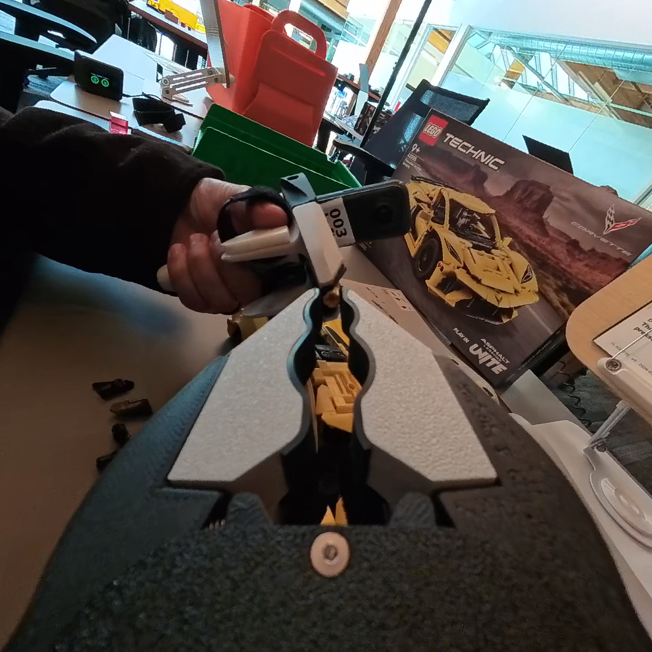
the surface at <55, 433> camera range	0.200 meters
the surface at <618, 14> distance from lens	3.174 meters
deeper of the surface at <586, 150> and the surface at <473, 321>	the surface at <586, 150>
the surface at <87, 348> depth value	0.251 meters
more distant: the surface at <420, 109> or the surface at <60, 408>	the surface at <420, 109>
straight-line distance the surface at <473, 321> to the surface at <60, 408>	0.474 meters
